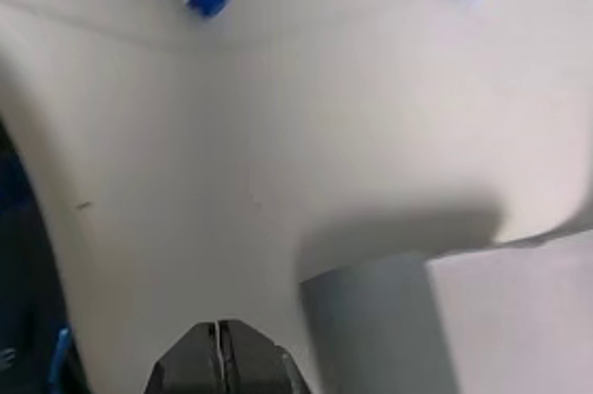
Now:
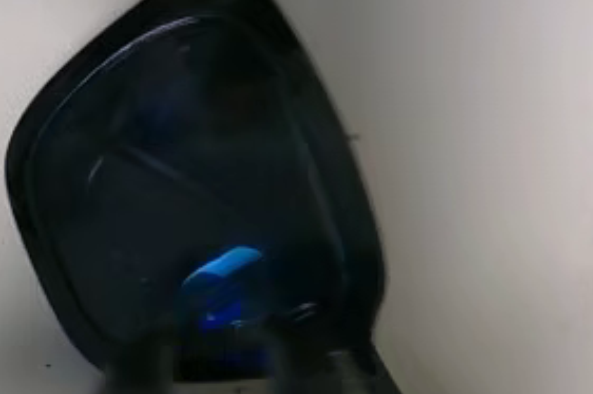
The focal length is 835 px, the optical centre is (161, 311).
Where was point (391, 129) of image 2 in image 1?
[118, 196]
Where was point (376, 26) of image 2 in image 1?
[102, 113]
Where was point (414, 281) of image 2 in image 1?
[143, 317]
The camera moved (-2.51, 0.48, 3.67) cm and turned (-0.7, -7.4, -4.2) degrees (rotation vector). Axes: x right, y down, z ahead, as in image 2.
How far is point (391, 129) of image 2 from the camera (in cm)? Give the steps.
In image 1: (118, 196)
Lens distortion: small
Without the rotation = (118, 196) rotated by (0.7, 7.4, 4.2) degrees = (235, 186)
Disparity in x = 235 - 391 = -156 px
Pixels from centre = 235 - 161 = 74 px
Depth = (focal length * move right - pixels from centre * move ahead) / disparity = (835 * (-2.51) - 74 * 3.67) / (-156) = (-2095.85 - 271.58) / (-156) = -2367.43 / (-156) = 15.2 cm
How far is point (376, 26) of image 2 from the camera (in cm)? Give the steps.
In image 1: (102, 113)
Lens distortion: small
Without the rotation = (102, 113) rotated by (0.7, 7.4, 4.2) degrees = (225, 102)
Disparity in x = 225 - 376 = -151 px
Pixels from centre = 225 - 161 = 64 px
Depth = (focal length * move right - pixels from centre * move ahead) / disparity = (835 * (-2.51) - 64 * 3.67) / (-151) = (-2095.85 - 234.88) / (-151) = -2330.73 / (-151) = 15.4 cm
